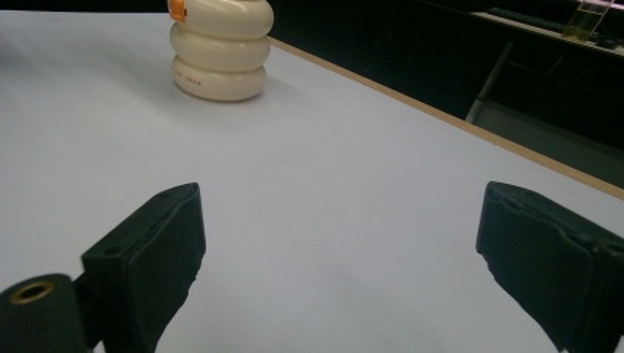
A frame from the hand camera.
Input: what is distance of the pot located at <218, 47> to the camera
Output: about 30.3 centimeters
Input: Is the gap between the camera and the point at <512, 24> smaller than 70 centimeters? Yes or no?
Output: no
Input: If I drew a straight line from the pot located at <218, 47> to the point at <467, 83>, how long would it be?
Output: about 152.2 centimeters
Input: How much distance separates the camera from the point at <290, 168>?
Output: about 26.9 centimeters
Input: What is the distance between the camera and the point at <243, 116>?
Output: about 32.7 centimeters
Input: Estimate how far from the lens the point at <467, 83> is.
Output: about 153.2 centimeters
